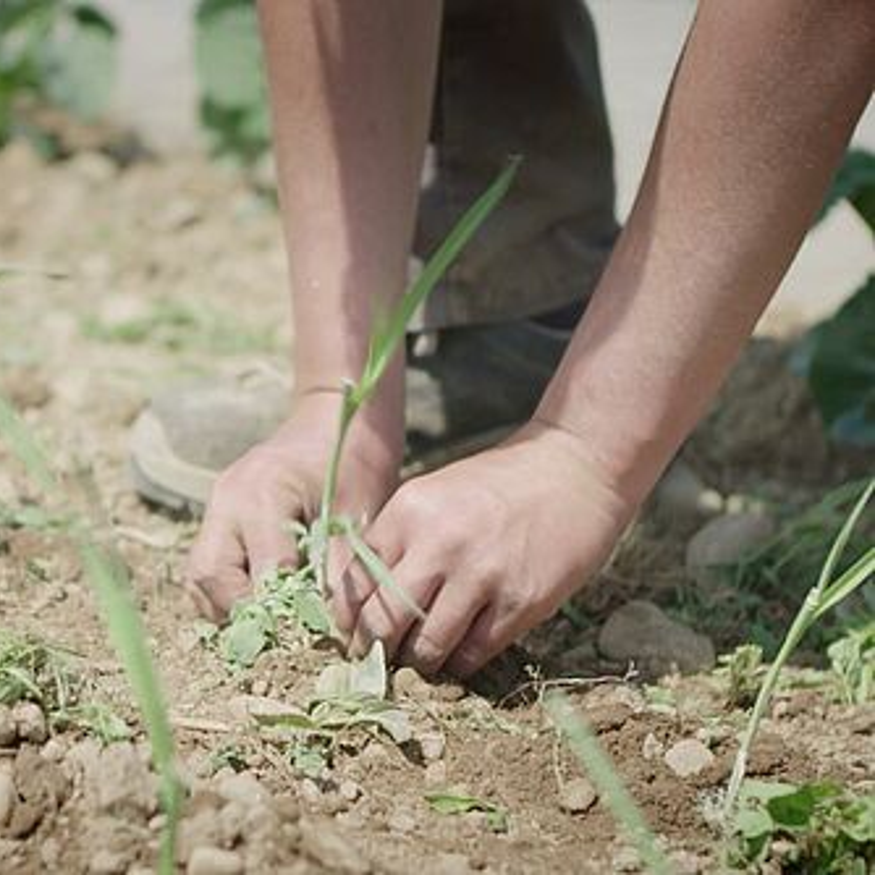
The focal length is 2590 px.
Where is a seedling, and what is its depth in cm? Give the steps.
Pixel: (373, 378)
Edge pixels: (320, 588), (514, 158)
Span in the image = √((514 - 320)² + (588 - 158)²) = 472 px
Actual span ≈ 19.0 cm
Distance from the camera = focal length × actual span / span in the image = 2590 × 19.0 / 472 = 104.3 cm
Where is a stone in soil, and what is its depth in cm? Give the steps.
Pixel: (653, 640)
Edge pixels: (603, 627), (713, 658)
Span in the image = √((713 - 603)² + (658 - 627)²) = 114 px
Actual span ≈ 5.3 cm
Distance from the camera = focal length × actual span / span in the image = 2590 × 5.3 / 114 = 120.4 cm
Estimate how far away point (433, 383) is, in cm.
138.5
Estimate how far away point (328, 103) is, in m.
1.19
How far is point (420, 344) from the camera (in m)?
1.42
